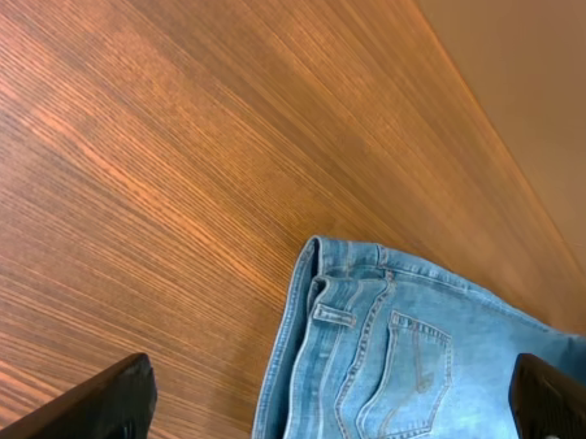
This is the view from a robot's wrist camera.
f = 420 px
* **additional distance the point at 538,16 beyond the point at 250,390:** 64 mm.
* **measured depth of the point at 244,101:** 354 mm.
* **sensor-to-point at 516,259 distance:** 587 mm.
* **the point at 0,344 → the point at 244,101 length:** 234 mm.
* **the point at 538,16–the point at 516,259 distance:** 330 mm.
